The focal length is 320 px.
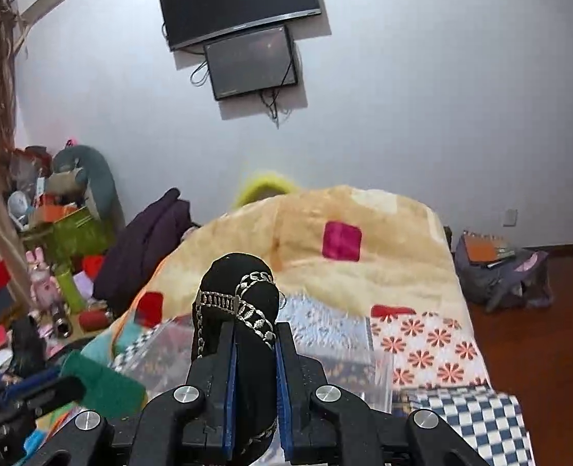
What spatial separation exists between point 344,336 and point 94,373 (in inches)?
14.48

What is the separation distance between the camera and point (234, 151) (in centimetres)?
152.8

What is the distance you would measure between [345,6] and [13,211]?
84.13 inches

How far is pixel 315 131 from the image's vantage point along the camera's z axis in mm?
1428

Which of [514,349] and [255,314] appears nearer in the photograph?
[255,314]

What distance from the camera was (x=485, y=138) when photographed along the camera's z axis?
127.8 cm

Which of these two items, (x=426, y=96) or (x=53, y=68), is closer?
(x=426, y=96)

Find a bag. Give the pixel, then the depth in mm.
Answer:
(502,270), 1098 mm

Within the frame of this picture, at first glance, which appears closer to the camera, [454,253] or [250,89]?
[250,89]

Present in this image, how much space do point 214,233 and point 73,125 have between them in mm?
1508

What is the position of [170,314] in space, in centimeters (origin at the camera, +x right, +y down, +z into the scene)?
(-25.4, 17.9, 65.2)

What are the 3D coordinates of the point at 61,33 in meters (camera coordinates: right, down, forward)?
(-1.337, -1.303, 1.322)

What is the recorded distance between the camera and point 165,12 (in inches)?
47.02

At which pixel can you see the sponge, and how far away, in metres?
(106, 389), 0.163 metres

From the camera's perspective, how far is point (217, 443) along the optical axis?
6.2 cm

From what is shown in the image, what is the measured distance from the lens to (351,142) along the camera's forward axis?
1.42 m

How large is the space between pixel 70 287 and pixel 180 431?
45.77 inches

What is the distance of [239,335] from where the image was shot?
11.4 centimetres

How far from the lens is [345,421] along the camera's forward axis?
0.07 metres
